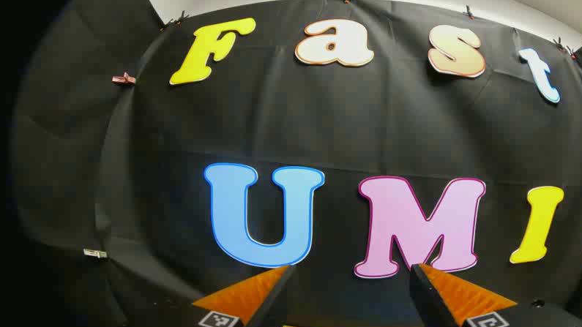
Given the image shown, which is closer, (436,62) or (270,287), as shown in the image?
(270,287)

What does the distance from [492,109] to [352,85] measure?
0.41 meters

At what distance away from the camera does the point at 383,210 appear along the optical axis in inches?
20.14

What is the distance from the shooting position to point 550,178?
37.5 centimetres

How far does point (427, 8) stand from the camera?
550 mm

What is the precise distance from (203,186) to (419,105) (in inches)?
24.69

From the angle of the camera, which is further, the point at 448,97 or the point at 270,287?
the point at 448,97

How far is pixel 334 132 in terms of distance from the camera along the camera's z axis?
0.57m

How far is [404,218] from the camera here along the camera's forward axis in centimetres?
49.6

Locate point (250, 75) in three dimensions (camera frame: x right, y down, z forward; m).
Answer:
(-0.134, -0.286, 0.640)

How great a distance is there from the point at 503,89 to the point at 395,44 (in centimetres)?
37.3

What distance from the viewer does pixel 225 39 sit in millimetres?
687

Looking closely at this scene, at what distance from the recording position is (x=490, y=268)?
16.64 inches

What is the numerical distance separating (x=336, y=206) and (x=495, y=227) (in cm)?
45.4

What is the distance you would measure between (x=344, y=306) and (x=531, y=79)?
3.367 feet

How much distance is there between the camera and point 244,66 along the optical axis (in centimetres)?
64.9

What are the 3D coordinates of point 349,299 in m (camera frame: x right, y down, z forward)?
(0.130, 0.422, 0.523)

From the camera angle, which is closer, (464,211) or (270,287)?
(270,287)

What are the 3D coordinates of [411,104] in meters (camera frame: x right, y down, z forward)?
(0.304, -0.178, 0.529)

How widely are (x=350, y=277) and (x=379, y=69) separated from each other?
64.0 centimetres

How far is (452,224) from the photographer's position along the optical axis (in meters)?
0.46
